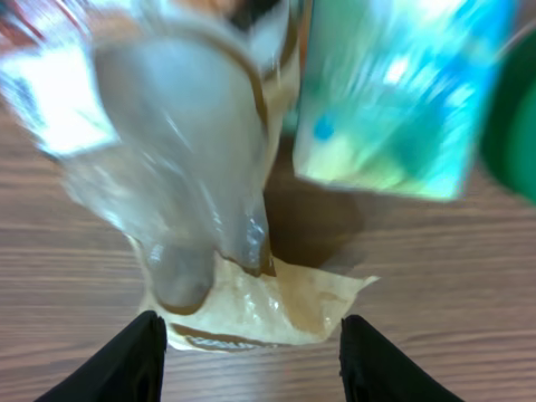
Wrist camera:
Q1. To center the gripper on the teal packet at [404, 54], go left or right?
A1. Right

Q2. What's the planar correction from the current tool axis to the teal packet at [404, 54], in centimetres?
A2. 4 centimeters right / 7 centimeters up

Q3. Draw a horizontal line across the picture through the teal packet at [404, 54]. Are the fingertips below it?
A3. Yes

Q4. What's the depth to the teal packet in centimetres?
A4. Around 10 centimeters

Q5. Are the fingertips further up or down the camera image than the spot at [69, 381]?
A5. Up

